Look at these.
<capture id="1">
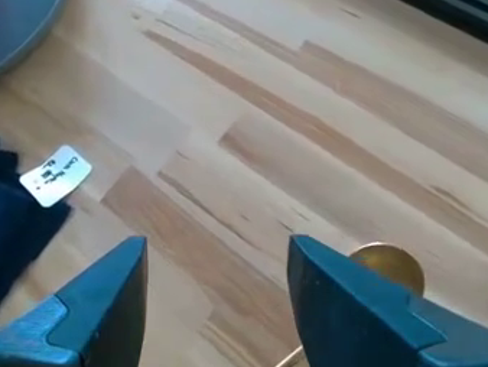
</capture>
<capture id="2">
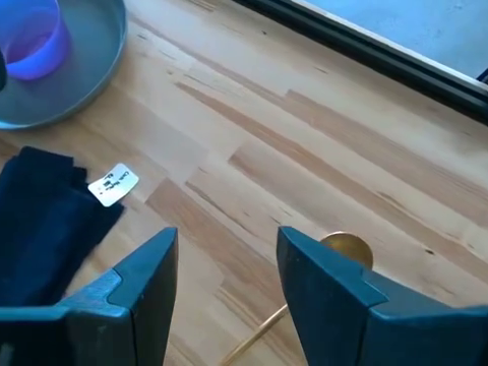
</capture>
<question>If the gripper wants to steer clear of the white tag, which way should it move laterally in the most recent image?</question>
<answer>Right</answer>
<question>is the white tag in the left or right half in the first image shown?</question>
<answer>Left</answer>
